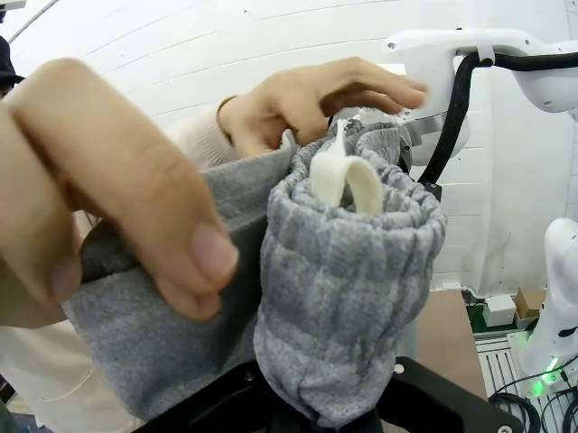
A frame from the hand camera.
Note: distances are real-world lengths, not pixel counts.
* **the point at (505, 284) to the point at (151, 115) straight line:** 8.0 ft
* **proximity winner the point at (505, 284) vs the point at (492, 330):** the point at (492, 330)
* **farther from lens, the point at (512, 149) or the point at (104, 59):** the point at (104, 59)
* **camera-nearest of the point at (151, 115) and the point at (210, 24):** the point at (210, 24)
